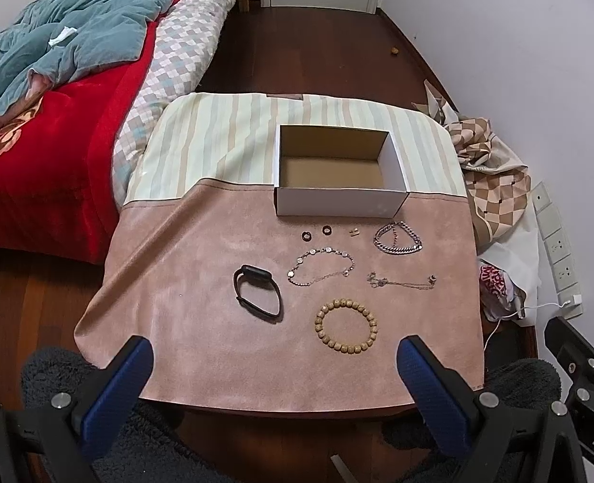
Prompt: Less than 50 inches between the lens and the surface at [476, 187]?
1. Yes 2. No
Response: 1. Yes

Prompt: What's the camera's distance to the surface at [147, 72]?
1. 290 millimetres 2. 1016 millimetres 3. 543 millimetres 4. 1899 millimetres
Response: 3. 543 millimetres

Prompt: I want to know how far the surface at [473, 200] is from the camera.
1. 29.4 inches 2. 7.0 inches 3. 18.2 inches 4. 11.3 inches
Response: 1. 29.4 inches

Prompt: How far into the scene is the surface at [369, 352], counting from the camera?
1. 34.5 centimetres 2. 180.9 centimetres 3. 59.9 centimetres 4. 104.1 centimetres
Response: 1. 34.5 centimetres

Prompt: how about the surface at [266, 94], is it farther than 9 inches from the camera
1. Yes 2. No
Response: 1. Yes

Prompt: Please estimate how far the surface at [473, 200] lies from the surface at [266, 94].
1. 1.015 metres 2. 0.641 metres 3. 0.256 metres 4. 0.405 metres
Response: 2. 0.641 metres

